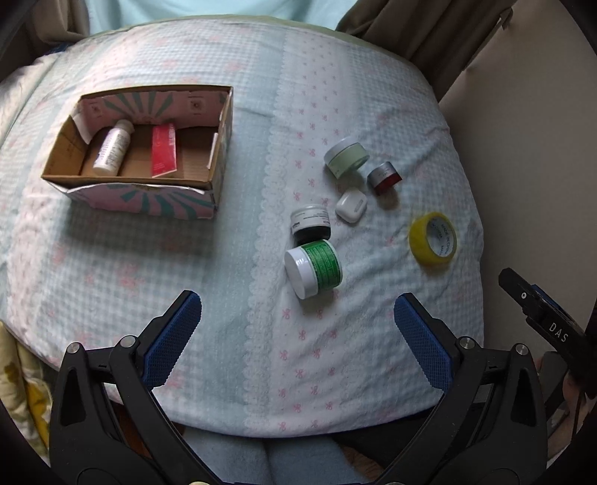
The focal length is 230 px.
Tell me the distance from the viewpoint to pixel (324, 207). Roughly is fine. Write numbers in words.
Three hundred twenty-four millimetres.
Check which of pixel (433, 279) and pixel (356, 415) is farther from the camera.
Pixel (433, 279).
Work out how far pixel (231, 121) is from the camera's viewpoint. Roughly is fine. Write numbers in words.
Three hundred twenty-six millimetres.
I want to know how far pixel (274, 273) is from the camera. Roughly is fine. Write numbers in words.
Three hundred twenty-three millimetres.
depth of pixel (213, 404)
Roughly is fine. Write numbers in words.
Two hundred thirty-seven millimetres.
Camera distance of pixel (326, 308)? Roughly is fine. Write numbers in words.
Three hundred eighteen millimetres.
